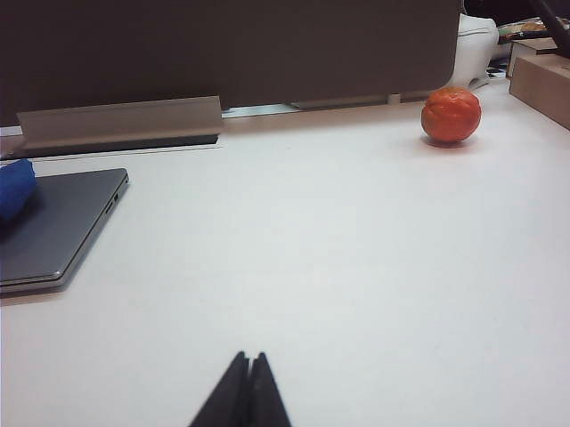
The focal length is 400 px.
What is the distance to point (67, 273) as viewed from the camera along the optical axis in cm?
36.8

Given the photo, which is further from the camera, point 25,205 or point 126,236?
point 25,205

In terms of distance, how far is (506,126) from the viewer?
2.028 ft

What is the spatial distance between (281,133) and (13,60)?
48.8 cm

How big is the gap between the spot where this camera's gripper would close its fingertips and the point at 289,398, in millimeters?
177

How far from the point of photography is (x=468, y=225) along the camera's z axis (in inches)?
15.79

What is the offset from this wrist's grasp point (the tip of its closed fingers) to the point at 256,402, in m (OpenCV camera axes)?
(0.002, 0.002, -0.013)

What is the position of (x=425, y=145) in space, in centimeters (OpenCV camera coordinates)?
(19.4, -9.6, 58.2)

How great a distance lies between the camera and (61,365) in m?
0.291

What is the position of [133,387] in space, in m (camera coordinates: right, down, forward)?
(-0.104, 0.116, 0.270)

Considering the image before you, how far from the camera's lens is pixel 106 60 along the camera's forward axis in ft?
2.310

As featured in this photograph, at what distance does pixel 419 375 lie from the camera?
0.260 m

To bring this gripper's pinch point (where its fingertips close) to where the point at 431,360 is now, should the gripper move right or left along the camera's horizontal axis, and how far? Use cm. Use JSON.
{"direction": "right", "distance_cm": 10.2}

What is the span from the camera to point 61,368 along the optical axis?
288mm

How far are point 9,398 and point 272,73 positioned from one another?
23.60 inches

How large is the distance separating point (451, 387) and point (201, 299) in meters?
0.198

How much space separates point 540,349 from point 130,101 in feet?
2.365

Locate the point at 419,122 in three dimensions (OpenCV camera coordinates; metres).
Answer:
(0.213, -0.147, 0.665)

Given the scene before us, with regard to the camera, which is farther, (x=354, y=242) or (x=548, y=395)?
(x=354, y=242)

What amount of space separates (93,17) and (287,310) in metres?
0.618

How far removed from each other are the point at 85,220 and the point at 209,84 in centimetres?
38.2

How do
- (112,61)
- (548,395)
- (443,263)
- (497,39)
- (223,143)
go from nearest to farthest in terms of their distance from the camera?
(548,395)
(443,263)
(223,143)
(112,61)
(497,39)

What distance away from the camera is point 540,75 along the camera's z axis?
65.8 cm

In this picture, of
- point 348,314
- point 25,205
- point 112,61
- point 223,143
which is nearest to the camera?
point 348,314

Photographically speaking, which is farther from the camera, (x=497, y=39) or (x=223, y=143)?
(x=497, y=39)

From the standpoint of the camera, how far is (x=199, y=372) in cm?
27.6

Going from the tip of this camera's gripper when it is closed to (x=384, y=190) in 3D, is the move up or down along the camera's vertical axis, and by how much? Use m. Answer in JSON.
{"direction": "up", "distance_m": 0.062}
